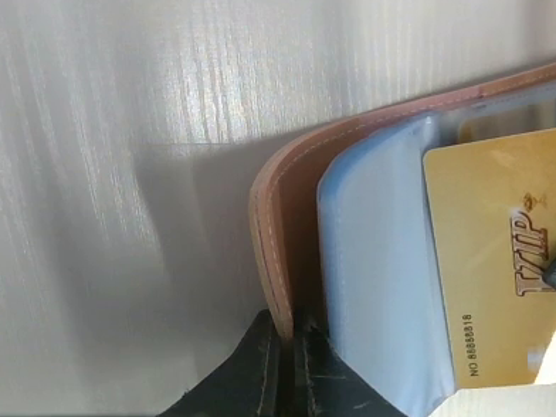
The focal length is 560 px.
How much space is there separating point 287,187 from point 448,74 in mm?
67

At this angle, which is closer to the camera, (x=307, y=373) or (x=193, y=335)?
(x=307, y=373)

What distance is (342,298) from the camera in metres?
0.122

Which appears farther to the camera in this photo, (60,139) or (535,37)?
(535,37)

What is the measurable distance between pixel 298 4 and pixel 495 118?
6.9 centimetres

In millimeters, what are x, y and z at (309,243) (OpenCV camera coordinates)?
(8, 9, 134)

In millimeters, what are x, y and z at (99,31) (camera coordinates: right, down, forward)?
(-35, -35, 114)

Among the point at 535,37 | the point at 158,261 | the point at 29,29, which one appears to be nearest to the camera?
the point at 29,29

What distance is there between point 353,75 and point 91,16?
0.066 m

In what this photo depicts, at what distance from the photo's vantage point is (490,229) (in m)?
0.154

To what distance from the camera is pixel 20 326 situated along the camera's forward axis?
11.6cm

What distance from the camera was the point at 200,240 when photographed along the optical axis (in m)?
0.133

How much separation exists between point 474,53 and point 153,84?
98 millimetres

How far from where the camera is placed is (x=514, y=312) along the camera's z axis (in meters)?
0.160

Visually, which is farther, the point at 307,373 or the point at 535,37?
the point at 535,37

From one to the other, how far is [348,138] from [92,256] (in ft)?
0.226

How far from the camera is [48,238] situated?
116mm

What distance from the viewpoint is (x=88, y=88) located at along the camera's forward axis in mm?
114

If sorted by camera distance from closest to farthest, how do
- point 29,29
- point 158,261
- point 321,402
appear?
point 321,402 → point 29,29 → point 158,261

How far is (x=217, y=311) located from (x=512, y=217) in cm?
8.5

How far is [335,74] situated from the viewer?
0.144 meters

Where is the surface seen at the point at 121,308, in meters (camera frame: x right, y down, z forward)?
(-0.036, 0.023, 0.126)

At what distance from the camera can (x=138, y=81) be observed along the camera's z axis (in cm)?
11.9
